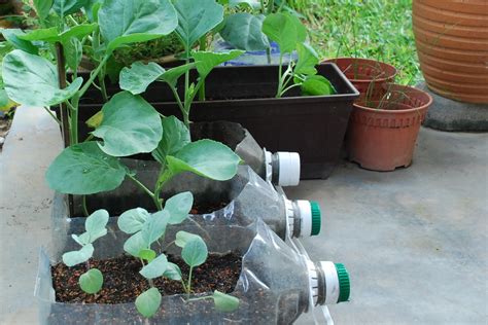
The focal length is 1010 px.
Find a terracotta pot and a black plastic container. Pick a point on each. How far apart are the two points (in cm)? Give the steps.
Terracotta pot: at (387, 129), depth ≈ 142.8 cm
Black plastic container: at (263, 111), depth ≈ 133.0 cm
Offset across the image ≈ 17.9 cm
Depth offset = 142.8 − 133.0 = 9.8 cm
Straight-line distance = √(offset across the image² + depth offset²) = √(17.9² + 9.8²) = 20.4 cm
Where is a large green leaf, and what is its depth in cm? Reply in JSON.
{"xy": [84, 171], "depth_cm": 100.8}
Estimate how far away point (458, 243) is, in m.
1.280
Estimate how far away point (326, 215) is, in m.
1.335
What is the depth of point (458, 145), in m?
1.564
